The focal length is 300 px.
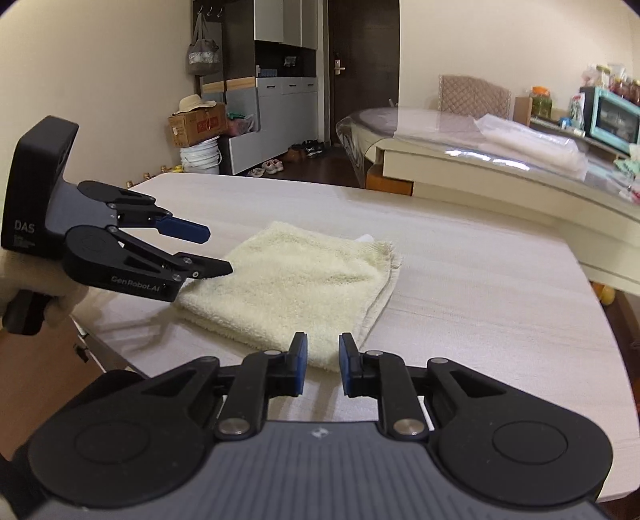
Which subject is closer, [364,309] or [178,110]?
[364,309]

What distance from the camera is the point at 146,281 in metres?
0.164

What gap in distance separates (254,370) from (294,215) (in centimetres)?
31.1

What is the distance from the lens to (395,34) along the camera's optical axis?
2384mm

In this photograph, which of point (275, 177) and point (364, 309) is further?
point (275, 177)

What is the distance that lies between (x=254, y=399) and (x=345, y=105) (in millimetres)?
3618

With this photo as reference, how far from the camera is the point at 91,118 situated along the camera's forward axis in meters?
1.201

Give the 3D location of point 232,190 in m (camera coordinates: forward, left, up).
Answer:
(0.468, 0.149, 0.134)

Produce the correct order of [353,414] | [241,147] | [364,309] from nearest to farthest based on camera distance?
[353,414]
[364,309]
[241,147]

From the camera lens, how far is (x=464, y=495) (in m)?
0.036

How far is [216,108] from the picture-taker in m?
1.858

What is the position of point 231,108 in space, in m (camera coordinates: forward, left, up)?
(2.229, 0.789, 1.411)

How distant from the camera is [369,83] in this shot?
2.825 meters

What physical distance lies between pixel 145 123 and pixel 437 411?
2223mm

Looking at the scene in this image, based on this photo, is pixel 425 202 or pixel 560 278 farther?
pixel 425 202

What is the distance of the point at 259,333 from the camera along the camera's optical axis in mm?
171

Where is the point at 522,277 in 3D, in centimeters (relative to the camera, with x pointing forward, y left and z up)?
(25.5, -20.6, -0.7)

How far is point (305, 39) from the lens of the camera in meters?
2.415

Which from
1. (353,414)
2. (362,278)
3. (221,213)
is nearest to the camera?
(353,414)

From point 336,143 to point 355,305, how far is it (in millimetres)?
3497

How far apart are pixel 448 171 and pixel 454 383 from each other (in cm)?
37.8

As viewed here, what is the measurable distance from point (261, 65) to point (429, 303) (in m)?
2.883

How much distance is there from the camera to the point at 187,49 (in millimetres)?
1630
